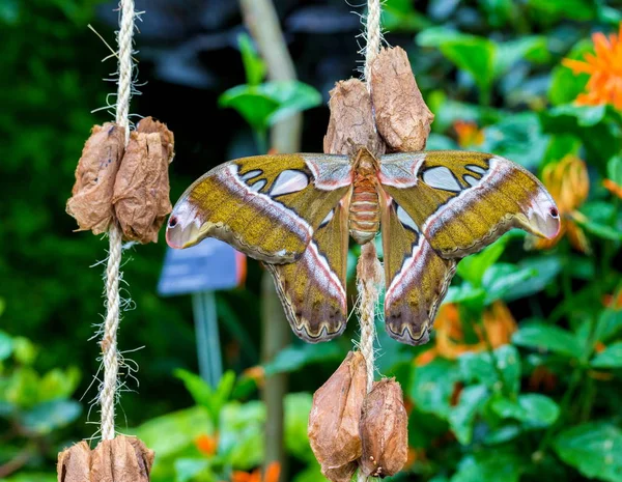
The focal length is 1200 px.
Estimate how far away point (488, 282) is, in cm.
81.9
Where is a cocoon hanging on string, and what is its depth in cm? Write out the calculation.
Pixel: (144, 182)
Endpoints: (136, 241), (150, 117)
Size in pixels = √((150 − 136)² + (241 − 117)²) = 125 px
Physical size ≈ 6.1 cm
Distance from the camera = focal length × physical size / size in pixels = 1200 × 6.1 / 125 = 58.6 cm
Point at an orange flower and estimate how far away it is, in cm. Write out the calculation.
Pixel: (456, 333)
Endpoints: (415, 359), (513, 318)
Size in pixels = √((513 − 415)² + (359 − 318)²) = 106 px
Physical size ≈ 8.7 cm
Distance from the camera = focal length × physical size / size in pixels = 1200 × 8.7 / 106 = 98.5 cm
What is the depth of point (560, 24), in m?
1.271
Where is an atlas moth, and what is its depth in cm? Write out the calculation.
Pixel: (362, 206)
Endpoints: (166, 234), (558, 219)
Size in pixels = √((558 − 166)² + (234 − 219)²) = 392 px
Physical size ≈ 19.0 cm
Distance from the camera = focal length × physical size / size in pixels = 1200 × 19.0 / 392 = 58.2 cm
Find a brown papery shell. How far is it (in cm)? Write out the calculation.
Pixel: (338, 416)
Endpoints: (327, 476), (351, 351)
Size in pixels = √((351 − 327)² + (476 − 351)²) = 127 px
Physical size ≈ 6.0 cm
Distance from the camera = focal length × physical size / size in pixels = 1200 × 6.0 / 127 = 56.7 cm
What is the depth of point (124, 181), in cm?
59.0
